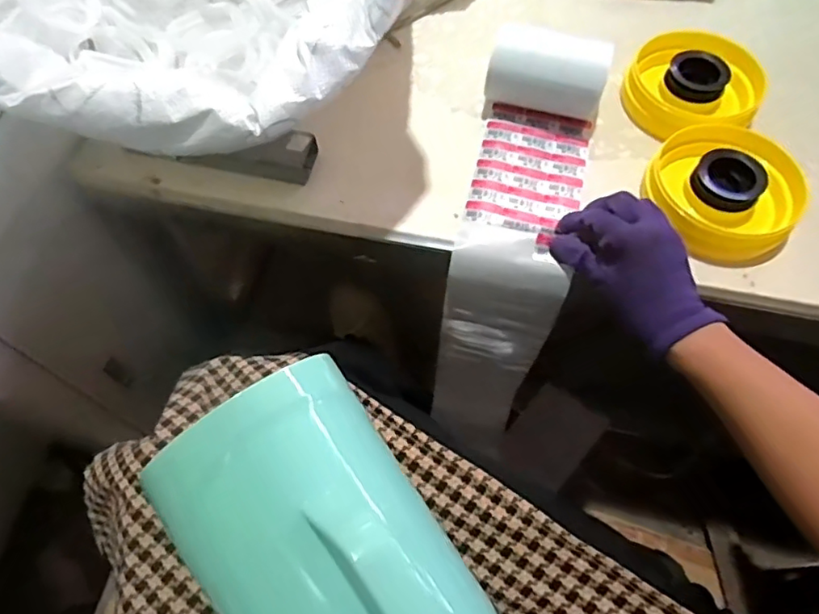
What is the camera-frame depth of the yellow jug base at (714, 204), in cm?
52.4
